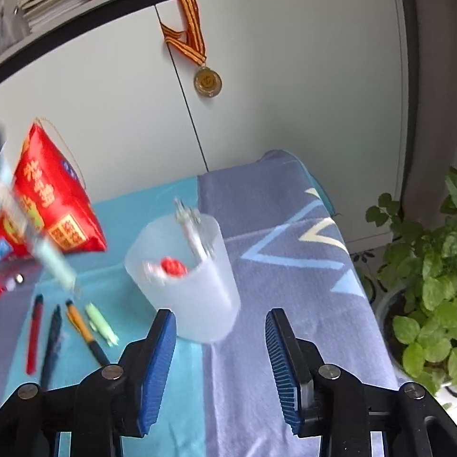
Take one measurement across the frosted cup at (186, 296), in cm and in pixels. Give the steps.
Physical size ~ 11.1 cm
Endpoints: (163, 217), (200, 342)
Apparent size = sqrt((200 - 163)**2 + (342 - 217)**2) = 130 px
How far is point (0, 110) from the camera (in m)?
0.510
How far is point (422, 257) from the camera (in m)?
0.373
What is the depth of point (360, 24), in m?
0.444
